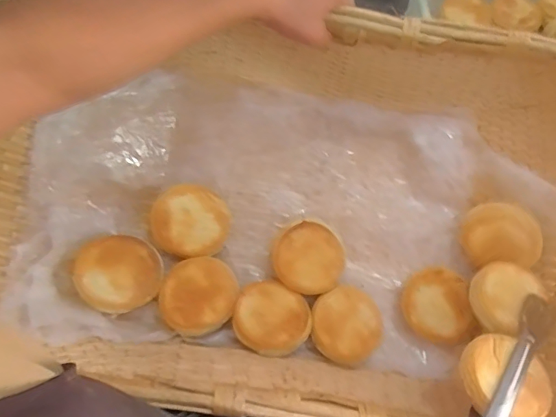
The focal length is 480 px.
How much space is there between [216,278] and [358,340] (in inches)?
7.99

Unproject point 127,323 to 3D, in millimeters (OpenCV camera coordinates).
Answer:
(-190, 147, 644)

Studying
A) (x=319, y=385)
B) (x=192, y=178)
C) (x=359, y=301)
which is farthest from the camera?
(x=192, y=178)

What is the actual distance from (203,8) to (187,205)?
265 millimetres

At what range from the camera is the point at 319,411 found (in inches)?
19.94

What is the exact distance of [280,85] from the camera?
71.1 cm

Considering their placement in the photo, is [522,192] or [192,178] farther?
[192,178]

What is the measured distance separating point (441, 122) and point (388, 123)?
0.077m

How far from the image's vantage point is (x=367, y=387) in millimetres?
607

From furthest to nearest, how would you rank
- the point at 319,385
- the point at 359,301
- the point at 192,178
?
the point at 192,178
the point at 359,301
the point at 319,385

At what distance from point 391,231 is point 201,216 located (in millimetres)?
275

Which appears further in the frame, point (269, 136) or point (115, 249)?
point (269, 136)

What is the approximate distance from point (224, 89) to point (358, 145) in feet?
0.702

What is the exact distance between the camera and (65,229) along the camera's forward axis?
0.635 m

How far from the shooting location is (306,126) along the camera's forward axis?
2.383 ft

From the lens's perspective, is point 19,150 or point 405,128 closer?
point 19,150

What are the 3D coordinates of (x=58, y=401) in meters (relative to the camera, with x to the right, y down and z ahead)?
(-0.127, 0.113, 0.298)

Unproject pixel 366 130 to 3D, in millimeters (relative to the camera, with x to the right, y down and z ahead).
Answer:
(133, -117, 713)

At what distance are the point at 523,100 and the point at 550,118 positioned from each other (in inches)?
1.75

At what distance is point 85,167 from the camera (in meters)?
0.645

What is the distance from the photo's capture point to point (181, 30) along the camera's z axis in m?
0.476

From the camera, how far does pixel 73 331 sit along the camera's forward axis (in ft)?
1.952

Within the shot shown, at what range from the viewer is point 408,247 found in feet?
2.298
